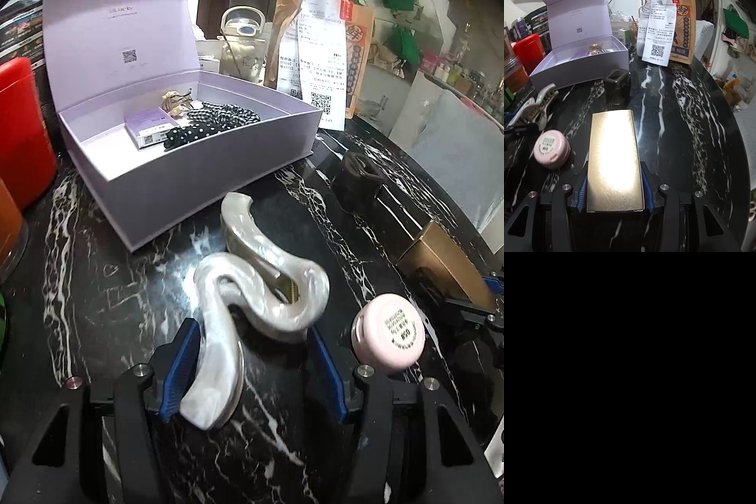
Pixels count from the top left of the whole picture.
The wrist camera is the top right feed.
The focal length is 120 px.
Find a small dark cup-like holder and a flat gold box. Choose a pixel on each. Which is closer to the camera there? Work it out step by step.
Small dark cup-like holder: pixel (617, 87), depth: about 16.2 cm
Flat gold box: pixel (615, 161), depth: about 9.8 cm
Compare the depths: 9.8 < 16.2
Closer to the camera: flat gold box
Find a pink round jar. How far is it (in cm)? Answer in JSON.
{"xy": [551, 150], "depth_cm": 12.6}
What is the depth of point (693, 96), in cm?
19.1
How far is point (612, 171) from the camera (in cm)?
9.3
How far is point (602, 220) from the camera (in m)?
0.10
